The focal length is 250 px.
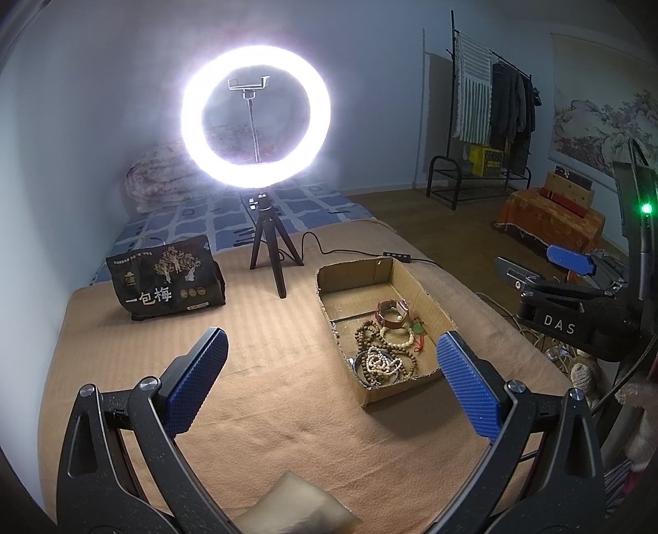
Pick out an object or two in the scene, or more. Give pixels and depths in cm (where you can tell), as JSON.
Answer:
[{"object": "shallow cardboard box", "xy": [407, 279], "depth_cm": 46.8}, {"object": "dark snack bag", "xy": [167, 284], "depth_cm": 42.3}, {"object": "pale bead bracelet", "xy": [381, 364]}, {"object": "small tripod", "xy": [271, 236], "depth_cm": 49.1}, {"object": "brown leather band", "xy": [393, 314]}]

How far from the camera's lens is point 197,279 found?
1.435 ft

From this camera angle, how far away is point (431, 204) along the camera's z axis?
74.49 inches

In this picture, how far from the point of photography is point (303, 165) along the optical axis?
1.439ft

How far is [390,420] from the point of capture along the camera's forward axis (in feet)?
0.941

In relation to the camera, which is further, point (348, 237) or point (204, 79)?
point (348, 237)

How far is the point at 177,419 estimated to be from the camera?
6.2 cm

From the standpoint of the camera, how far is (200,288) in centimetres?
44.2

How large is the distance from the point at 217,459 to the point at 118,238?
3.313 ft

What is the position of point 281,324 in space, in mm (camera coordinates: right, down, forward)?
(-88, 118, 442)

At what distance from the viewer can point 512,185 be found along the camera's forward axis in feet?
8.430

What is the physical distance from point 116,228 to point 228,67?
92.3 cm

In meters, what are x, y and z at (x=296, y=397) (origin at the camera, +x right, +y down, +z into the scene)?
(-0.048, 0.196, 0.320)

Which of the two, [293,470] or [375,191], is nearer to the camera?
[293,470]

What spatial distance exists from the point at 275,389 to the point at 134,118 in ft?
5.381

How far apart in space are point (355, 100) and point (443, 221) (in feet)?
3.588

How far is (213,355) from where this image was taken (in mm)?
96

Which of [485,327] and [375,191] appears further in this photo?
[375,191]
